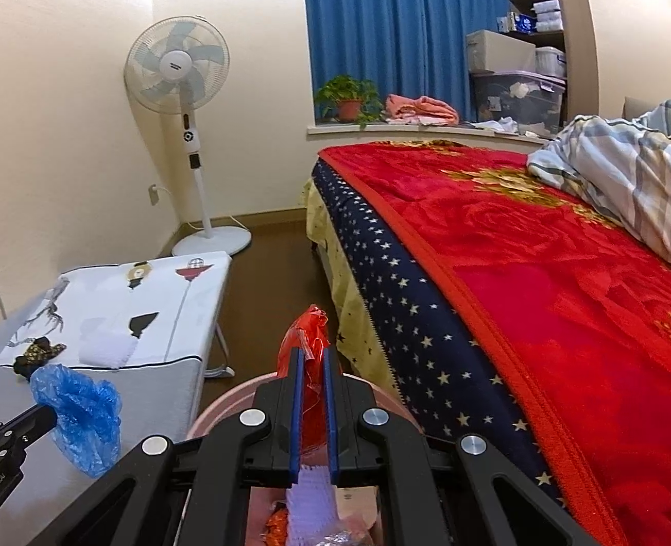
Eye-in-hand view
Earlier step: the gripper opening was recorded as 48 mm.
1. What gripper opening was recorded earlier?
The recorded gripper opening was 48 mm.
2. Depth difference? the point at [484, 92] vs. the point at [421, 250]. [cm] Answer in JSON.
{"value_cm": 159.2}
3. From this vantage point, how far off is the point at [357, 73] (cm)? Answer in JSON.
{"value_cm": 191.2}
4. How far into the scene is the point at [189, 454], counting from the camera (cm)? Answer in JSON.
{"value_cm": 6.2}
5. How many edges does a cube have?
Twelve
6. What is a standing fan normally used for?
Moving air to cool people
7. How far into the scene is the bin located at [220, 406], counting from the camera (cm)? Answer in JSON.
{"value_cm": 31.7}
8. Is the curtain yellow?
No, it's blue
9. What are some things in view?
Fan, bed, potted plant, curtain, plastic bags
